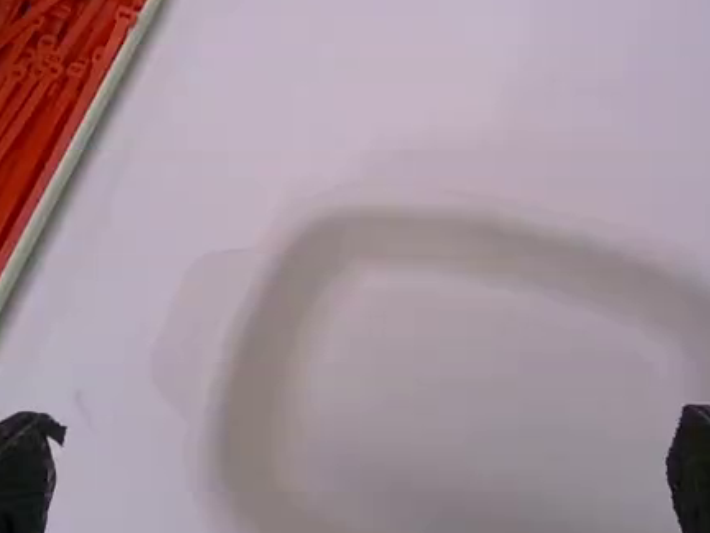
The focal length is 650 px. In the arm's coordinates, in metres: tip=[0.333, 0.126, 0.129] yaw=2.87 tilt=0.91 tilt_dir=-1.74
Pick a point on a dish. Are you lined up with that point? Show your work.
Dish: at (492, 369)
Where the gripper would land if lowered straight down: (428, 491)
Error right in the picture: about 0.028 m
Error up in the picture: about 0.045 m
Picture right, in the arm's axes = (cos(yaw), sin(yaw)) = (cos(2.87), sin(2.87)) = (-0.963, 0.268)
Picture up, in the arm's axes = (-sin(yaw), cos(yaw)) = (-0.268, -0.963)
Move = error right * picture right + error up * picture up = 0.028 * (-0.963, 0.268) + 0.045 * (-0.268, -0.963) = (-0.039, -0.036) m
New position = tip + move = (0.333, 0.126) + (-0.039, -0.036) = (0.294, 0.090) m
Length of the move = sqrt((-0.039)^2 + (-0.036)^2) = 0.053 m
Lined up (within 0.02 m)? 0.053 >= 0.02, so no
